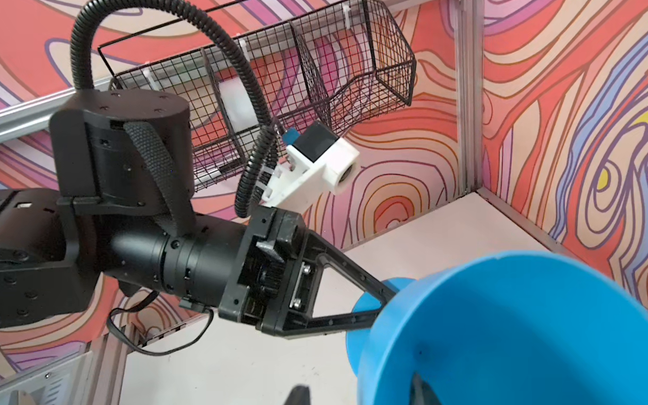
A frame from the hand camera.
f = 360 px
I want to know how far the surface at column 608, row 151 is from the camera. Give it in centimetres. Roughly is fine. Leave out the unit.
45
Tell me the distance from the viewpoint to the surface at column 458, row 146. Give it in centimetres. Roughly is fine. Leave out the unit.
73
Give me the depth of the surface at column 18, row 88. Give it in centimetres. Roughly is fine. Leave out the unit.
49
what's the real distance the surface at column 488, row 110 to the surface at column 634, row 398
Give it in centimetres. Roughly is fine. Leave out the unit.
65
Which is the far one, the surface at column 488, row 110 or the surface at column 634, row 398?
surface at column 488, row 110
What's the depth of the surface at column 524, row 90 in this frame (centimetres)? Roughly is fine. Leave out the unit.
56
distance camera the surface at column 447, row 53
Give it in centimetres. Roughly is fine. Leave out the unit.
63
For the log: distance between the surface at column 524, row 90 and the surface at column 447, row 53 (centimetres)? Roughly is fine. Leave out the unit.
15
